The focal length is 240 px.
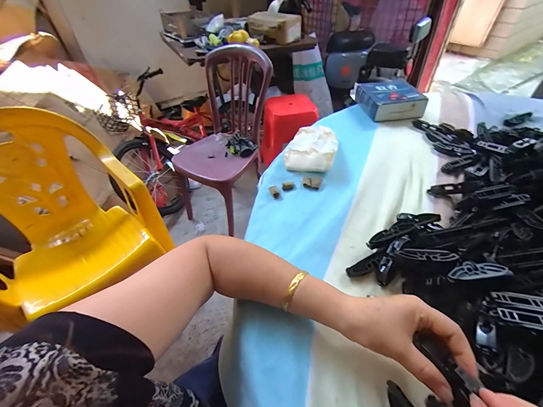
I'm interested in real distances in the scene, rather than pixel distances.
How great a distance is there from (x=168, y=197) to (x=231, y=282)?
64.94 inches

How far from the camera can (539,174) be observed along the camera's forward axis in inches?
15.38

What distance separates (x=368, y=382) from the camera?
26.1 centimetres

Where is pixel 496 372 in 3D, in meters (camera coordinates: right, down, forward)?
(0.218, 0.164, 0.237)

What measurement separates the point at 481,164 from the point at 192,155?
1.229 metres

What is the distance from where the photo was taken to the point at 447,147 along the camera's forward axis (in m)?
0.545

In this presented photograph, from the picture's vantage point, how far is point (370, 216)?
42.8 cm

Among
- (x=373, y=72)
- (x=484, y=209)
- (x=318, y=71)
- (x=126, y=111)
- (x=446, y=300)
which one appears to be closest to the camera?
(x=446, y=300)

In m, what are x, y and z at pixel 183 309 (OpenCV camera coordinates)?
(-0.104, 0.125, 0.290)

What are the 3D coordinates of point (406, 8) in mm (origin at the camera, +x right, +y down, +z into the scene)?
(1178, -1699, 2126)

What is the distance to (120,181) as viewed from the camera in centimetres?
111.8

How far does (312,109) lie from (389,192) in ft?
3.962

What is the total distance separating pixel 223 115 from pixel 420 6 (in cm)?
193.6

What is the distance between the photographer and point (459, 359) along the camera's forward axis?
21.7 cm

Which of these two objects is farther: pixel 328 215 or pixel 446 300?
pixel 328 215

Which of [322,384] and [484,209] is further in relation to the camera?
[484,209]

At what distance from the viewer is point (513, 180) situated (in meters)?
0.413

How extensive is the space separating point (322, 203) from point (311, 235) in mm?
78

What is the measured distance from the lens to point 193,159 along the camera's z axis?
1.326 m

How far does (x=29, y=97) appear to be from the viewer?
5.328 ft

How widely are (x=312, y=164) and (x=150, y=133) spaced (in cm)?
161.3

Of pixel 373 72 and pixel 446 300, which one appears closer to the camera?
pixel 446 300

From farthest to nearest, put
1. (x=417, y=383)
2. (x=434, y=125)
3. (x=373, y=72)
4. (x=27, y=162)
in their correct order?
(x=373, y=72) → (x=27, y=162) → (x=434, y=125) → (x=417, y=383)
